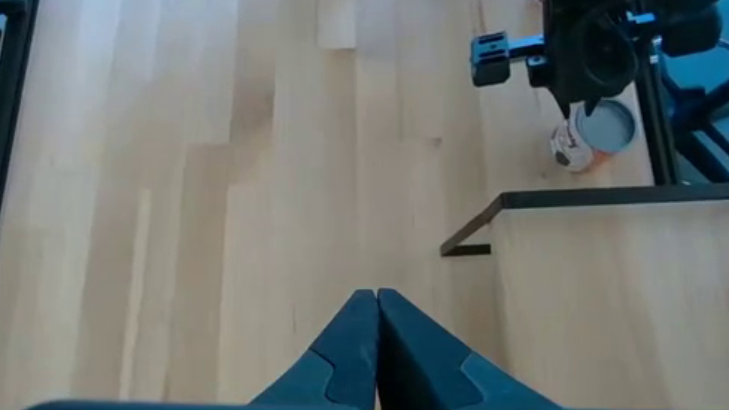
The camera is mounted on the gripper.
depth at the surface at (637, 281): 36.7cm
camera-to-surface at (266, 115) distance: 54.4cm
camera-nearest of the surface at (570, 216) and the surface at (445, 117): the surface at (570, 216)
